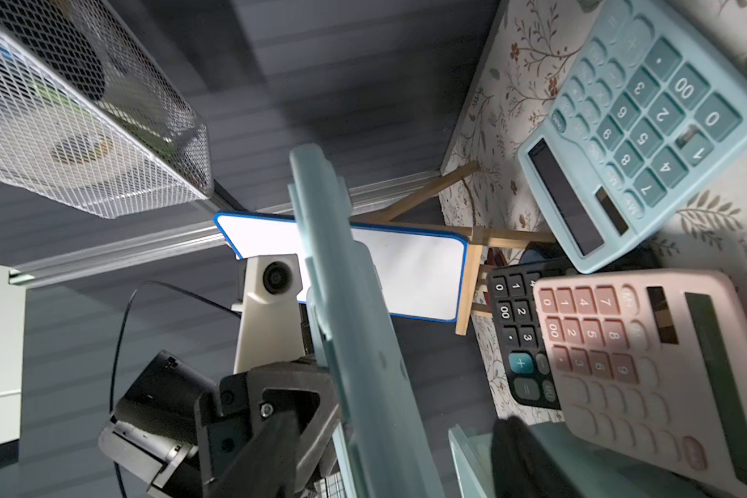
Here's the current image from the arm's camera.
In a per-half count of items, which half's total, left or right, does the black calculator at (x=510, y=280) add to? right
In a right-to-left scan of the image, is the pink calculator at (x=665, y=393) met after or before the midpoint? before
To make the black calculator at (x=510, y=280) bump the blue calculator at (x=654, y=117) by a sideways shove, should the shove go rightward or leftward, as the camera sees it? rightward
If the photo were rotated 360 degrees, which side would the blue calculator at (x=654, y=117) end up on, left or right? right
